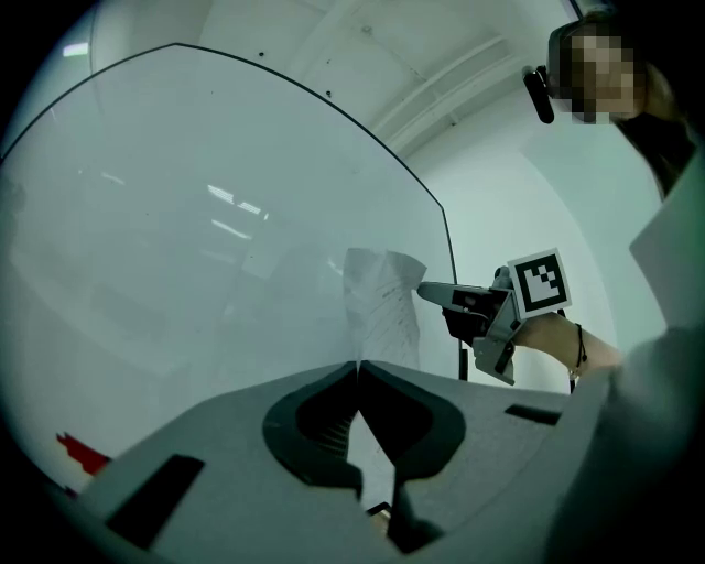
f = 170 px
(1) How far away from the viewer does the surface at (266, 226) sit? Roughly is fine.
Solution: 13 centimetres
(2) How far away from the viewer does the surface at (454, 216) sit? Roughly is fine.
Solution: 109 centimetres
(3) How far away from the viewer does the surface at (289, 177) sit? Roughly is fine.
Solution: 16 centimetres
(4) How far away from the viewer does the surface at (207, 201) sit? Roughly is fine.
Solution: 10 centimetres
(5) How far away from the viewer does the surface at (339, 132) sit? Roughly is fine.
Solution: 25 centimetres
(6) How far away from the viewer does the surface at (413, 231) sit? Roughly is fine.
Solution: 30 centimetres
